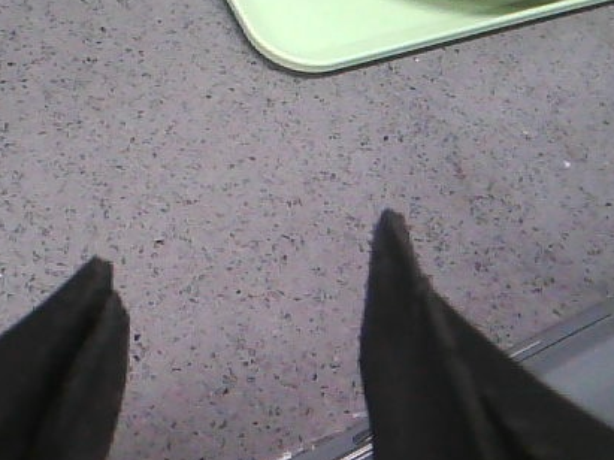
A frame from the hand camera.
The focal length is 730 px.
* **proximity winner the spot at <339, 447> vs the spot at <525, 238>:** the spot at <339, 447>
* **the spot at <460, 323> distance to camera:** 10 cm
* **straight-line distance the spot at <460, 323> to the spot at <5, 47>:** 31 cm
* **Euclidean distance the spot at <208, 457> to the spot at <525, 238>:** 18 cm
